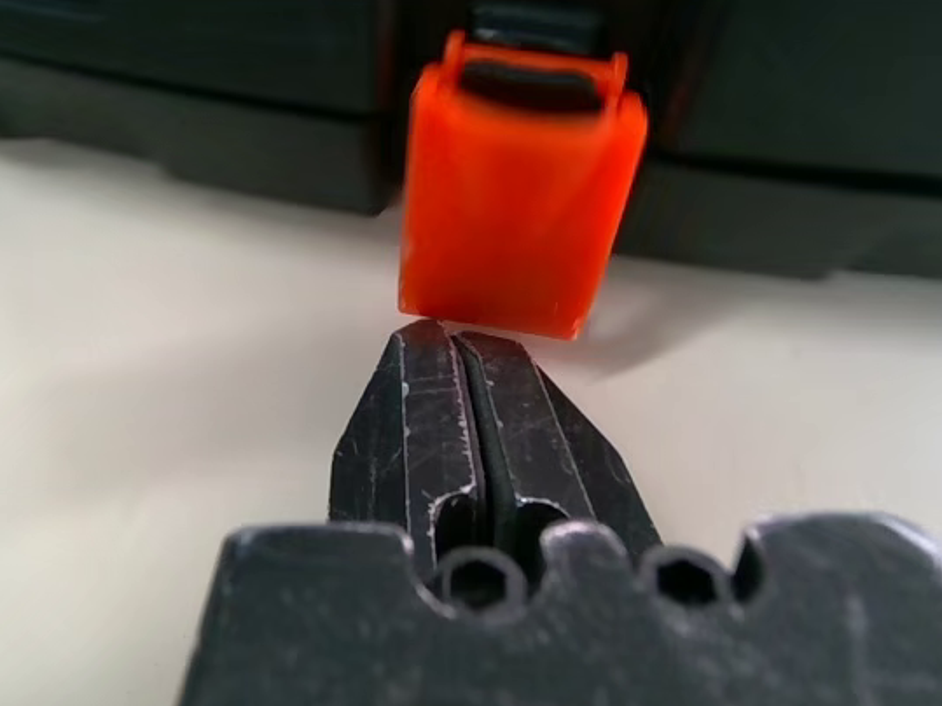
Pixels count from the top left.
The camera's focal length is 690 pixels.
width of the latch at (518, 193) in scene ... 3 centimeters.
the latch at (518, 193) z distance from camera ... 8 centimeters.
